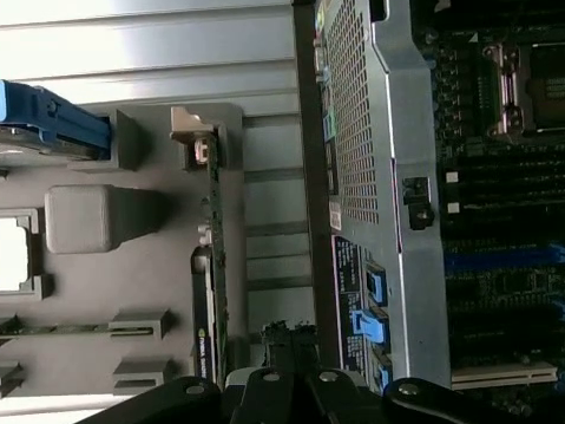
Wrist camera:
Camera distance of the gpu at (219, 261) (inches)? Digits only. 10.8
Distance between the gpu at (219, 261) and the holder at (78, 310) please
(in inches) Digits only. 5.1
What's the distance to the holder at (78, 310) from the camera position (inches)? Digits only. 13.0
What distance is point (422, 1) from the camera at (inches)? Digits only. 12.5
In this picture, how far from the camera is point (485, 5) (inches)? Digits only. 12.6
